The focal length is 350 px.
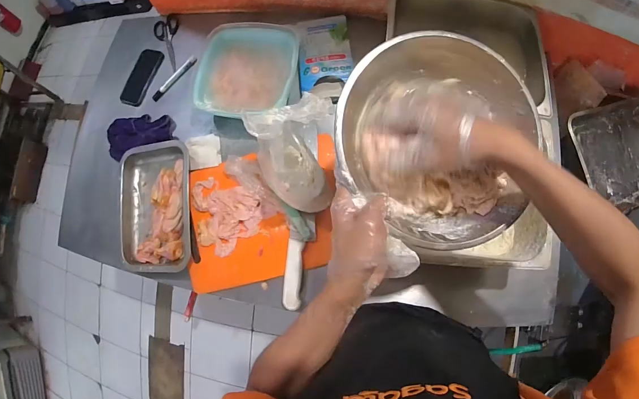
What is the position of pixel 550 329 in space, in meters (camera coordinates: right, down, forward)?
(0.596, 0.367, 0.721)

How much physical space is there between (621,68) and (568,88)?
0.681ft

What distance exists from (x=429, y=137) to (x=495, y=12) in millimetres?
462

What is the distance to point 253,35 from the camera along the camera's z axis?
2.135 feet

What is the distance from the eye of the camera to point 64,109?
184.4cm

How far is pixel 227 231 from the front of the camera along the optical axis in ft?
2.160

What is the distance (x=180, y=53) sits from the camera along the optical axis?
751 mm

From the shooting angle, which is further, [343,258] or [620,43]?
[620,43]

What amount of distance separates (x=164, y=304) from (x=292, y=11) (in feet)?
4.759

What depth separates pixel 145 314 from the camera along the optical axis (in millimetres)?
1557

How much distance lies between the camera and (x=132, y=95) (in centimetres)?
74.9

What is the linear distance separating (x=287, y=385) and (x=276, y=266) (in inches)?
11.10

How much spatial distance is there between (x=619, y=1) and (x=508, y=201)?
56.7 cm

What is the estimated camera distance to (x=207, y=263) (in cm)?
66.5

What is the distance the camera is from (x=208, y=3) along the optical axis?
71.3cm

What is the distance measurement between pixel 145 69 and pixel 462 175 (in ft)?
2.584

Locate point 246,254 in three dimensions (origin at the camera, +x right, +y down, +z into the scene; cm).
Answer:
(-14.2, 10.7, 66.0)

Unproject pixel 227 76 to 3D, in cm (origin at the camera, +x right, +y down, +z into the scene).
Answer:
(-19.9, -25.3, 67.8)

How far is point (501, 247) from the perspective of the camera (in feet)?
1.939

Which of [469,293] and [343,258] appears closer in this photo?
[343,258]
